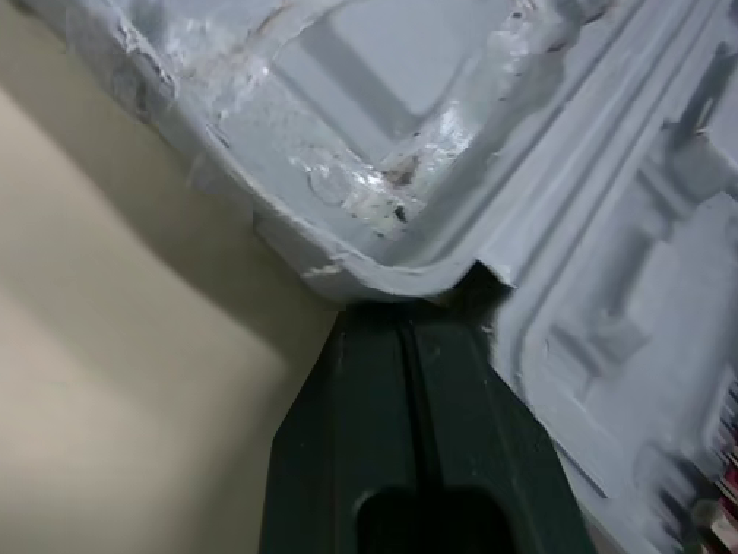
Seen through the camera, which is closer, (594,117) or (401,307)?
(401,307)

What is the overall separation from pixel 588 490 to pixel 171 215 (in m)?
0.08

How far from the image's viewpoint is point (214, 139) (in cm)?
7.7

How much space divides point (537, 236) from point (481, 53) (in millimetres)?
52

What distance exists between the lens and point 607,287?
0.397 ft

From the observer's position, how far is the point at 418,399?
2.71 inches

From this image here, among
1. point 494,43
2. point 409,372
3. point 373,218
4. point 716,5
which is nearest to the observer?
point 409,372

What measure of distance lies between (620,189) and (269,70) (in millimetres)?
69

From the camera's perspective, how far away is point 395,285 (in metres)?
0.08

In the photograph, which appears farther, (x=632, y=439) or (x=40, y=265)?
(x=632, y=439)

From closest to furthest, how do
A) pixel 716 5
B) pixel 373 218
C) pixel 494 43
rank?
1. pixel 373 218
2. pixel 494 43
3. pixel 716 5

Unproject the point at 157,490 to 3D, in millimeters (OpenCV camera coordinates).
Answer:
(-30, 31, 81)

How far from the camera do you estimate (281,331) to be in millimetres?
96

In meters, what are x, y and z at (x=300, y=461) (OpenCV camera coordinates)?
(-0.008, 0.021, 0.064)

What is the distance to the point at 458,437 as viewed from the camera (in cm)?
6.3

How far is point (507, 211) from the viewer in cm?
9.9

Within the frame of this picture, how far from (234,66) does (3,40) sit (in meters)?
0.04

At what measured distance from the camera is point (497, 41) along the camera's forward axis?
13.1cm

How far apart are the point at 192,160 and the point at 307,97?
1.16 inches

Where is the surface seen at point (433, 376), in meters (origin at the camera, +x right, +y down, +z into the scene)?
(0.008, 0.012, 0.072)

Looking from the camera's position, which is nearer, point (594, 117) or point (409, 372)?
point (409, 372)

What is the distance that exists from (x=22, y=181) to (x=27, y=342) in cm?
2.4

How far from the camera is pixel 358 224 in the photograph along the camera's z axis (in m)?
0.10
